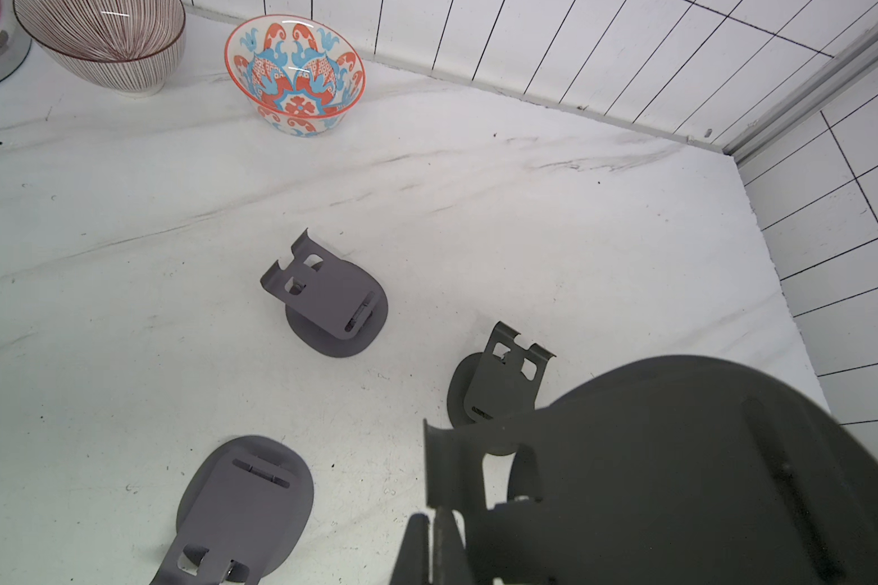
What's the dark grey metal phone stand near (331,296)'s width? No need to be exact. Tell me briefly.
Just about 9 cm.
